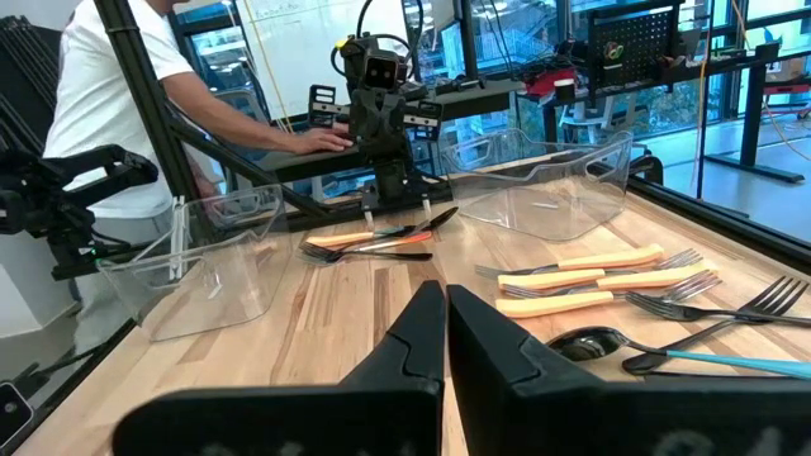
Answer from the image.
quick check: the dark fork at (764, 304) left or right of the tool tip
right
how far do I still have to push forward to be even with the dark fork at (764, 304)
approx. 20.5 centimeters
